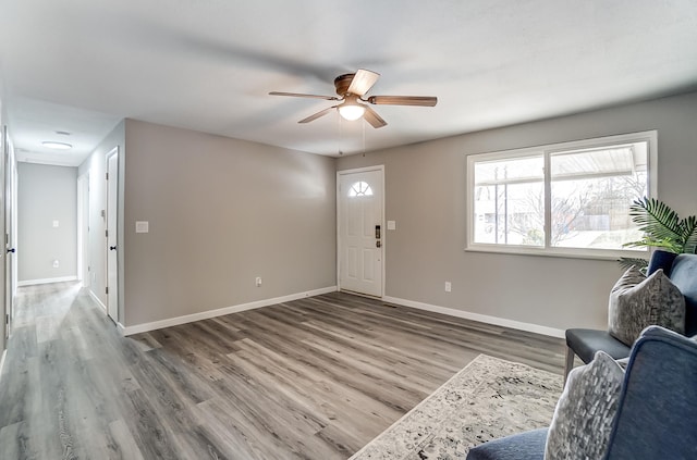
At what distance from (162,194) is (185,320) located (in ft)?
5.16

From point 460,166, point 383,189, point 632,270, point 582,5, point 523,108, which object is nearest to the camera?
point 582,5

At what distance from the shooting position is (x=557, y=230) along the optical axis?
350 centimetres

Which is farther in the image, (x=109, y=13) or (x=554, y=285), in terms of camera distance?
(x=554, y=285)

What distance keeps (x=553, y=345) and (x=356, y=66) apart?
3.26m

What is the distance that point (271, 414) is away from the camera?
2104 mm

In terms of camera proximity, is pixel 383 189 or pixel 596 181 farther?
pixel 383 189

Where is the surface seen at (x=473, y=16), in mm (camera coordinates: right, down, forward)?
(709, -1214, 1810)

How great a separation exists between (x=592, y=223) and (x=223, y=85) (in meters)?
3.82

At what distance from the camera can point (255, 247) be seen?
15.3ft

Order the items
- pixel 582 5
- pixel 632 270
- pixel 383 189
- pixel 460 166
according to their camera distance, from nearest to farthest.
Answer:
1. pixel 582 5
2. pixel 632 270
3. pixel 460 166
4. pixel 383 189

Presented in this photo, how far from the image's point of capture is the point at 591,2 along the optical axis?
1.70 m

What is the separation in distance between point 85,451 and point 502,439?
2169mm

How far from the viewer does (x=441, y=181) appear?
14.4 ft

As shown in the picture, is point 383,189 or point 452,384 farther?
point 383,189

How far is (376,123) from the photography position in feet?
9.23

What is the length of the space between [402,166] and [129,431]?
419cm

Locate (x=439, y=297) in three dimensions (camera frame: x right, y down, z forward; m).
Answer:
(1.26, 0.94, 4.43)

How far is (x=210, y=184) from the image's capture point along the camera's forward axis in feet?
13.8

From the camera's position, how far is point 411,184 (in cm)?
471

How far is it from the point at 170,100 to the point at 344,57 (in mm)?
1841

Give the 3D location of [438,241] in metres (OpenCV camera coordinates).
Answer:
(1.25, 0.17, 4.43)

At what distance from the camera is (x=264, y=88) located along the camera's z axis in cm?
275
